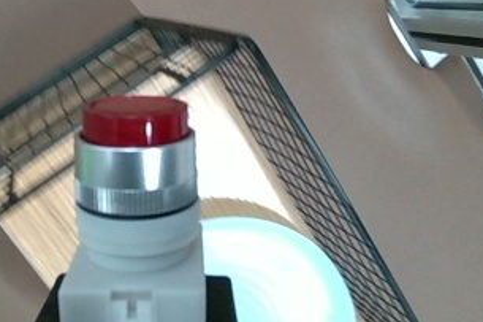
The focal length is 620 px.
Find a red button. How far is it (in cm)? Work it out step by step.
Location: (117, 121)
Edge pixels: (84, 122), (187, 122)
Size in the image = 187 - 84 = 103 px
Physical size ≈ 2.3 cm
Depth = focal length × physical size / size in the image = 620 × 2.3 / 103 = 13.8 cm
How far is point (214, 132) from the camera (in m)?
0.376
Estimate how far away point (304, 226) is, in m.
0.396
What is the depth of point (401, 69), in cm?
58.0
